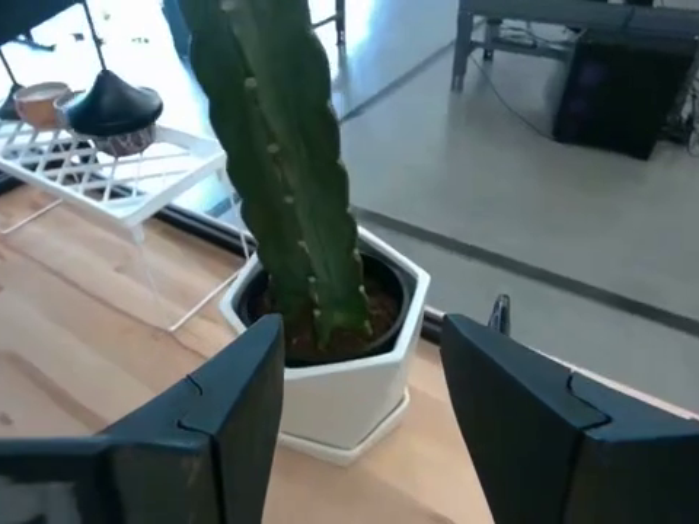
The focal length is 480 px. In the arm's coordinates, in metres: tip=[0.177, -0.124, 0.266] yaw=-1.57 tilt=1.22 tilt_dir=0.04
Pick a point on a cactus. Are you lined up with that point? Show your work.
Cactus: at (261, 67)
Where the gripper would land if it went straight down: below the image
Error right in the image ≈ -0.041 m
Error up in the image ≈ 0.145 m
Image right, in the arm's axes = (cos(yaw), sin(yaw)) = (cos(-1.57), sin(-1.57)) = (0.001, -1.000)
Image up, in the arm's axes = (-sin(yaw), cos(yaw)) = (1.000, 0.001)
Move = error right * image right + error up * image up = -0.041 * (0.001, -1.000) + 0.145 * (1.000, 0.001) = (0.145, 0.041) m
Goal = tip + move = (0.177, -0.124) + (0.145, 0.041) = (0.322, -0.083) m
Distance to move = sqrt(0.145^2 + 0.041^2) = 0.151 m
Lined up (within 0.02 m)? 0.151 >= 0.02, so no
